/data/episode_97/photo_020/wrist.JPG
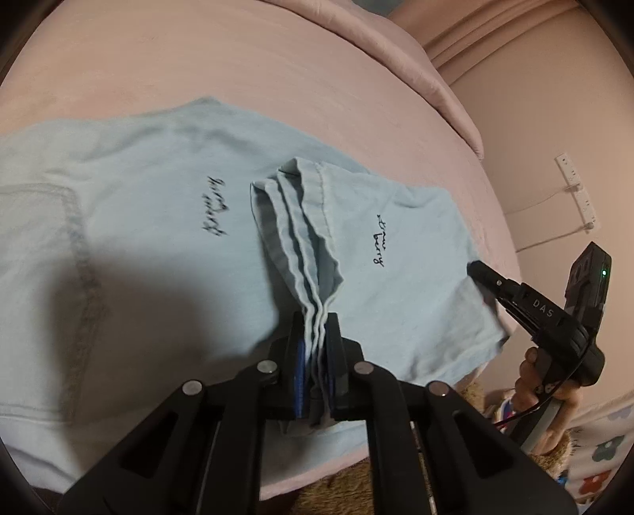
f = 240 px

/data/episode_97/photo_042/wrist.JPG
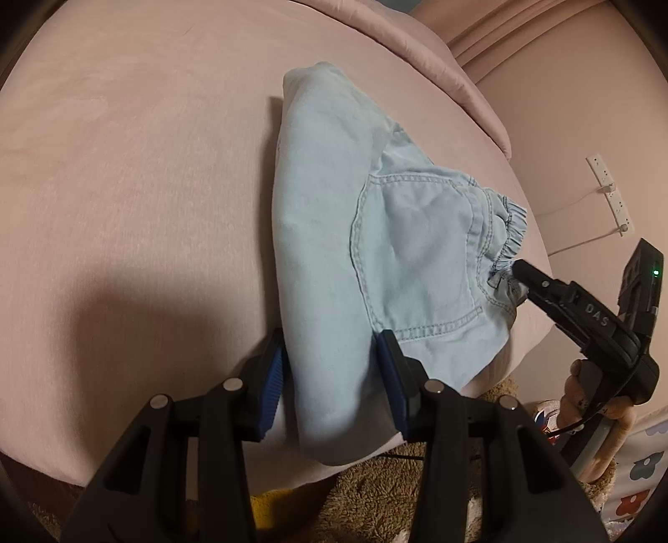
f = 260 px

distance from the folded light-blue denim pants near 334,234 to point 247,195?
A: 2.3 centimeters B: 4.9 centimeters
B
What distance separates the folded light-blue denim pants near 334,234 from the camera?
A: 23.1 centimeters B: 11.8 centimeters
B
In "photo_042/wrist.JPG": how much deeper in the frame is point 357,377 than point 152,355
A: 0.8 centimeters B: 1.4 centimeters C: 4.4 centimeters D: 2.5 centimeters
D
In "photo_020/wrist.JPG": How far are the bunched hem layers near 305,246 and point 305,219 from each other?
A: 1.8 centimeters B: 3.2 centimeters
A
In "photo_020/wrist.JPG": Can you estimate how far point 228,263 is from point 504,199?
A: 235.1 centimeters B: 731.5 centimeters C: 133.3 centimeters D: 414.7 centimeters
C
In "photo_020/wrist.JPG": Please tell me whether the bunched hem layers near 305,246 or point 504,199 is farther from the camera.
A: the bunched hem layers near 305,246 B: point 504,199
B
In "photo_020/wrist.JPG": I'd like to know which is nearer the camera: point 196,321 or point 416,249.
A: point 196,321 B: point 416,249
A
